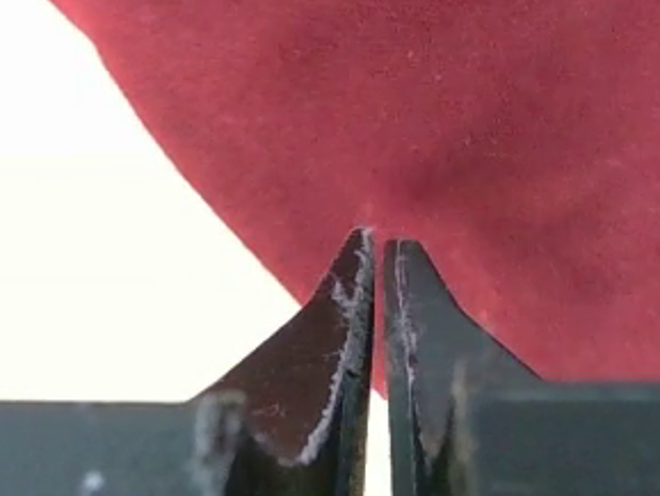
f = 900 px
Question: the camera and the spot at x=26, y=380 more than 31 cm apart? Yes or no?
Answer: No

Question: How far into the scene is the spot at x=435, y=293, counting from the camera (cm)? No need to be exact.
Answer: In this image, the depth of the spot at x=435, y=293 is roughly 12 cm.

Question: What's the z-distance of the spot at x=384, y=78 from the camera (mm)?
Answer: Looking through the camera, the spot at x=384, y=78 is about 140 mm away.

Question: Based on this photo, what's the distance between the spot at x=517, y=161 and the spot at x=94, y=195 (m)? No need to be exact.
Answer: The segment joining the spot at x=517, y=161 and the spot at x=94, y=195 has a length of 0.09 m.

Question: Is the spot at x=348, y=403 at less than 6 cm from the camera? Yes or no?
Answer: No

